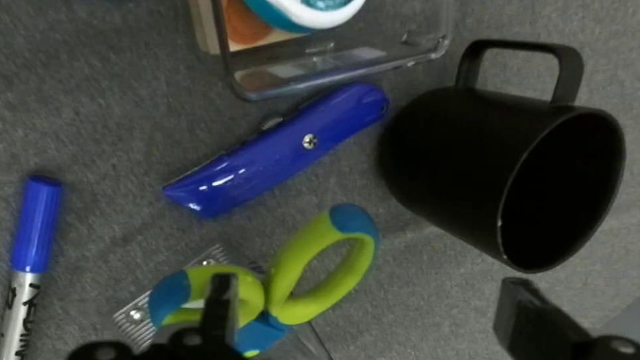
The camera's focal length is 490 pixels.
If this photo were cropped to just its left half, would most of the blue cap near <37, 226> survive the crop?
yes
Shove the black mug toward the blue cap near <37, 226>: does it go left or right in this picture?
left
Where, right or left, would the black mug be in a top-bottom flipped copy of the picture?
right
If this image loads line by line from the top down, which of the blue box cutter or the blue cap near <37, 226> appears on screen first?
the blue box cutter
After turning the picture upside down, would the blue cap near <37, 226> end up nearer the bottom edge than the blue box cutter?
no
